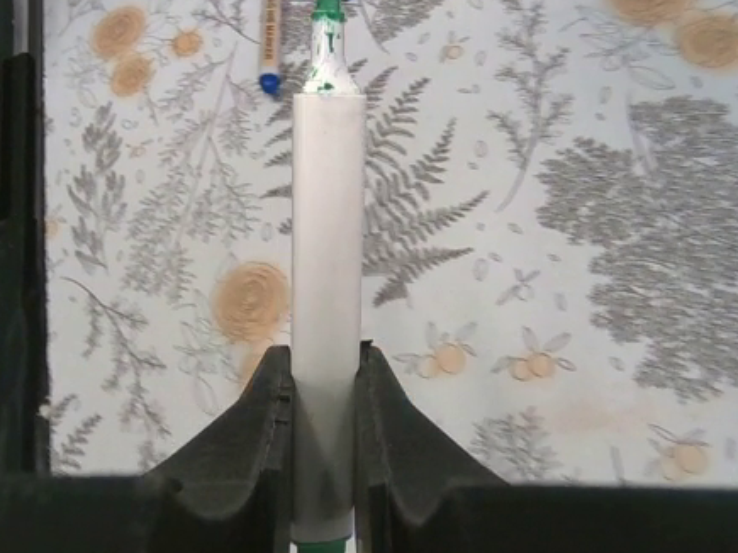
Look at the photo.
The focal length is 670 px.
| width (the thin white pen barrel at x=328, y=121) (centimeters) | 1.2 |
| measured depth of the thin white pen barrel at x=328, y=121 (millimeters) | 115 |
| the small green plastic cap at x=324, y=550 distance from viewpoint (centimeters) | 12.1 |
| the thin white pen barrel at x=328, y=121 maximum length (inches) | 3.1 |
